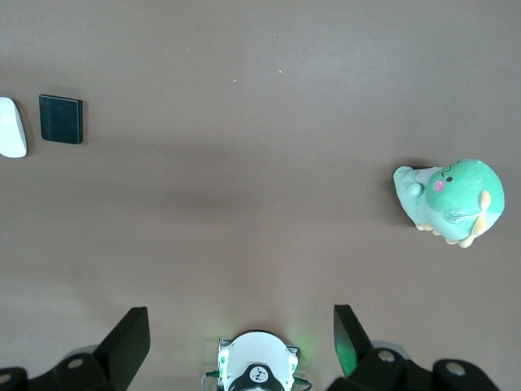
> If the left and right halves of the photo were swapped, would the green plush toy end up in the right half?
no
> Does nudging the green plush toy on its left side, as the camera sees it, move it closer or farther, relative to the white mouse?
farther
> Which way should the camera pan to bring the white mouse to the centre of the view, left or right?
left
